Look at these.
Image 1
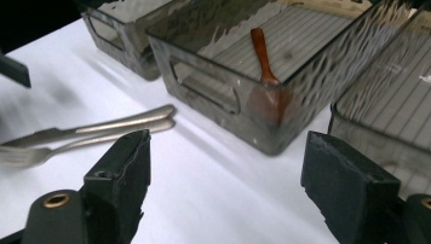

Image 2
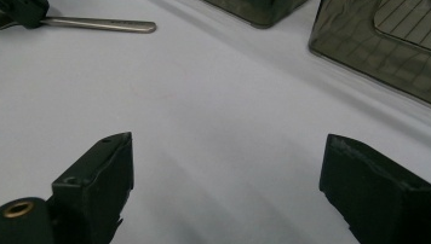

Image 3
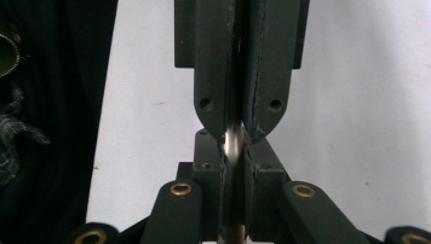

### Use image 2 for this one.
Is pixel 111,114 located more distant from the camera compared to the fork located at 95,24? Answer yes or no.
no

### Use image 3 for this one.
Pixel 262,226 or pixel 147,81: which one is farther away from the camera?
pixel 147,81

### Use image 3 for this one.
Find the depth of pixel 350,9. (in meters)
0.157 m

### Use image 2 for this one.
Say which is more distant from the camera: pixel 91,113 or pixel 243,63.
pixel 243,63

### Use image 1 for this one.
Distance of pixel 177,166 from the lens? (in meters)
0.229 m

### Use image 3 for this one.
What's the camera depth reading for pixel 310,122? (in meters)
0.134 m

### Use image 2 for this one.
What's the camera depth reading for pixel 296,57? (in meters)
0.191 m

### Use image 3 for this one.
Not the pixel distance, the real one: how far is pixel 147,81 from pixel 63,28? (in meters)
0.158 m

